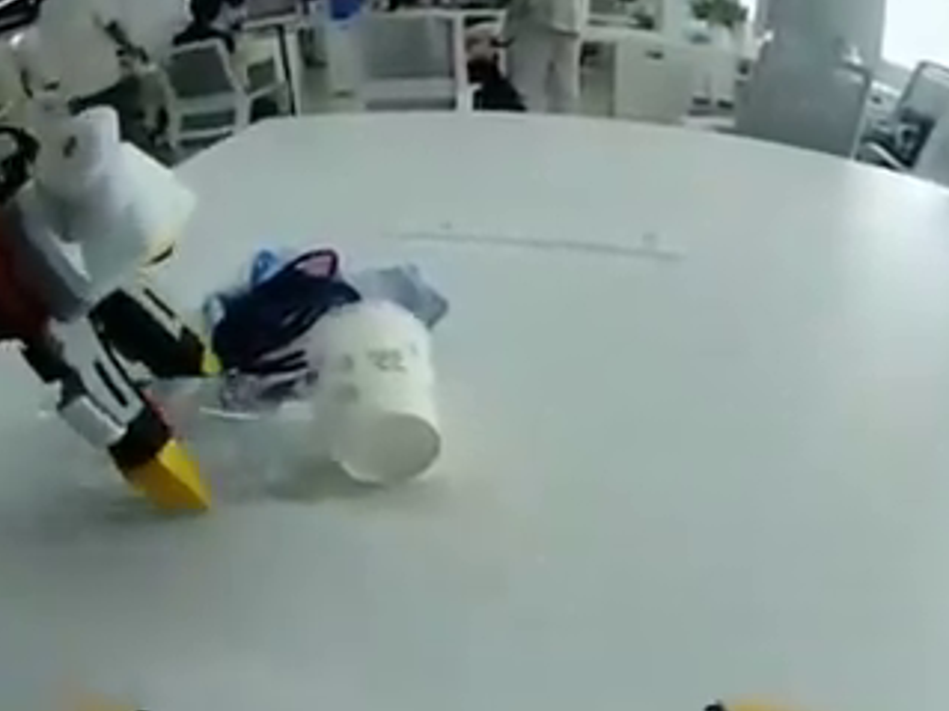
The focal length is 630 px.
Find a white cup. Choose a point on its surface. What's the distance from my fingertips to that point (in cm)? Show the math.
Where the fingertips would meet: at (475, 707), depth ≈ 12.8 cm
White cup: at (370, 349), depth ≈ 32.4 cm
Forward = object depth − fingertip depth = 32.4 − 12.8 = 19.6 cm
Right of the fingertips ≈ -3.9 cm
Down from the fingertips ≈ -10.8 cm
Total distance = √(forward² + right² + down²) = √(19.6² + (-3.9)² + (-10.8)²) = 22.7 cm
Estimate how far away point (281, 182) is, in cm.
75.6
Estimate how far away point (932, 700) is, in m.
0.199
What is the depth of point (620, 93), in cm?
253.2
